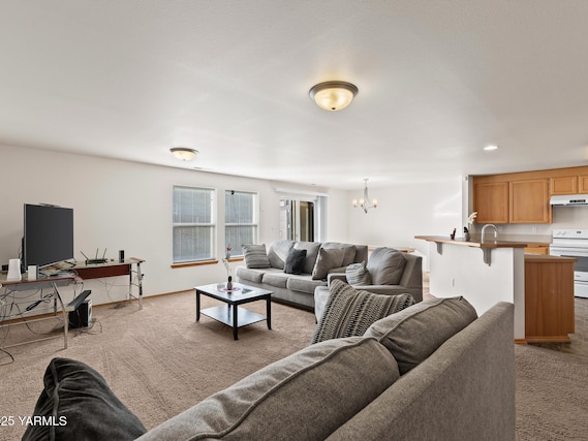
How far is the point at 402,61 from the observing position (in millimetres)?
1867

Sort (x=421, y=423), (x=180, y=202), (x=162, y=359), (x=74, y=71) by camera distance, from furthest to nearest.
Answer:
1. (x=180, y=202)
2. (x=162, y=359)
3. (x=74, y=71)
4. (x=421, y=423)

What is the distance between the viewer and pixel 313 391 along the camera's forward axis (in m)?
0.67

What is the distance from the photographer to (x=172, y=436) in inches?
21.1

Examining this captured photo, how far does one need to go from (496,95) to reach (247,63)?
75.3 inches

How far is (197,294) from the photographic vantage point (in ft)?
13.0

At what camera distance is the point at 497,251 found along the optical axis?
11.2 feet

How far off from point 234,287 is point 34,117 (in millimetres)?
2687

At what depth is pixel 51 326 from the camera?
3.82 m

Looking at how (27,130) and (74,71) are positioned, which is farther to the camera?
(27,130)

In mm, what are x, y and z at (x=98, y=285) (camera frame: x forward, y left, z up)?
(4695, 2902, -971)

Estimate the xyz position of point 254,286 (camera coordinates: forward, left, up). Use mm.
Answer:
(4997, 627, -1074)

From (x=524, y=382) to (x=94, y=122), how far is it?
447 centimetres

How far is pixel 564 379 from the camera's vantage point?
2.37 metres

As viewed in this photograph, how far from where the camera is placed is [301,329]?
3562 mm

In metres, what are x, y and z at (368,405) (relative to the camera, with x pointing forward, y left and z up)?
(0.70, -0.17, -0.43)

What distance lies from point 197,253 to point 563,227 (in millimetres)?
6934

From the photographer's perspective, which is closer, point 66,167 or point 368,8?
point 368,8

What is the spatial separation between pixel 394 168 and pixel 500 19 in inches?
164

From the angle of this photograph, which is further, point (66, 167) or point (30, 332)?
point (66, 167)

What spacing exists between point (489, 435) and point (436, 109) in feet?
7.86

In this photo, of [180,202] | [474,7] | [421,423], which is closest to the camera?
[421,423]

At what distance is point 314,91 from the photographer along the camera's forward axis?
2.23m
